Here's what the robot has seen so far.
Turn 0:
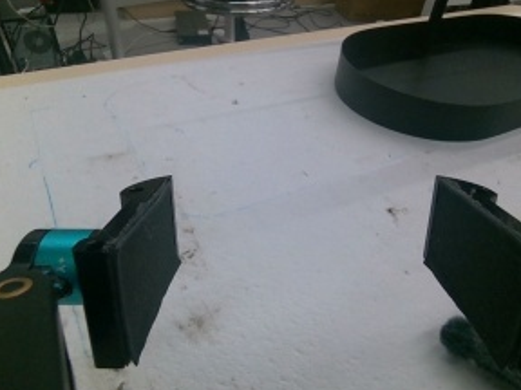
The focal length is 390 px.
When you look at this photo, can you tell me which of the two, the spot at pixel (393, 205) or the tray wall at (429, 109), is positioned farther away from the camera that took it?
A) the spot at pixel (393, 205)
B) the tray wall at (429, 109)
B) the tray wall at (429, 109)

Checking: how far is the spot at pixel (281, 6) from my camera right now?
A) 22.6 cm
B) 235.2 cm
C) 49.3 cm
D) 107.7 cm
D) 107.7 cm

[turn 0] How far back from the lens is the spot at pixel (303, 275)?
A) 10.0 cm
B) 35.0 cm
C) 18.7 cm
C) 18.7 cm

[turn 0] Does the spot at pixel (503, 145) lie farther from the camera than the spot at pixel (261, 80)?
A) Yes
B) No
B) No

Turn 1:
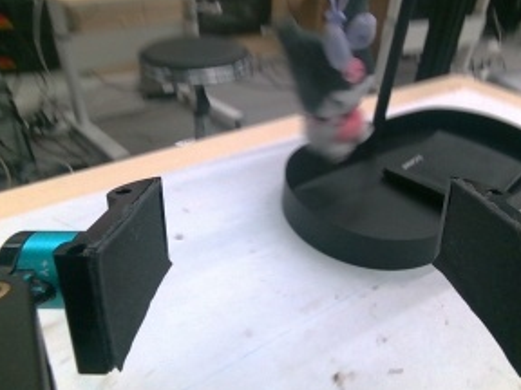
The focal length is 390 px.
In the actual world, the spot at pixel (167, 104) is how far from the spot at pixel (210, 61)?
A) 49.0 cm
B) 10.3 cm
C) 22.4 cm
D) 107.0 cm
D) 107.0 cm

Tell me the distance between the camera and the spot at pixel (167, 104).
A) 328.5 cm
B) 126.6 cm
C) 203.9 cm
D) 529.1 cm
C) 203.9 cm

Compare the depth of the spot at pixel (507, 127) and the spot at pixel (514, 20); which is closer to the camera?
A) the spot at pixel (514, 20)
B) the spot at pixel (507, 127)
B) the spot at pixel (507, 127)

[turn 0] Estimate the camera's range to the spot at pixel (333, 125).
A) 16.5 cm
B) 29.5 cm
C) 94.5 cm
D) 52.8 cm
B) 29.5 cm

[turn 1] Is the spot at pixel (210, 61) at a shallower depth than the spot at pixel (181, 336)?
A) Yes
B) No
B) No

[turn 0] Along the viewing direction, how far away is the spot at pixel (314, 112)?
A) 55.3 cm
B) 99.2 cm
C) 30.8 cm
C) 30.8 cm

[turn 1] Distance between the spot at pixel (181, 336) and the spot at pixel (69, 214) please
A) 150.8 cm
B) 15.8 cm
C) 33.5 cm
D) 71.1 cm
B) 15.8 cm

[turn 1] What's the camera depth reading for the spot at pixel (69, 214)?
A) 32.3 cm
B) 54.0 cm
A) 32.3 cm

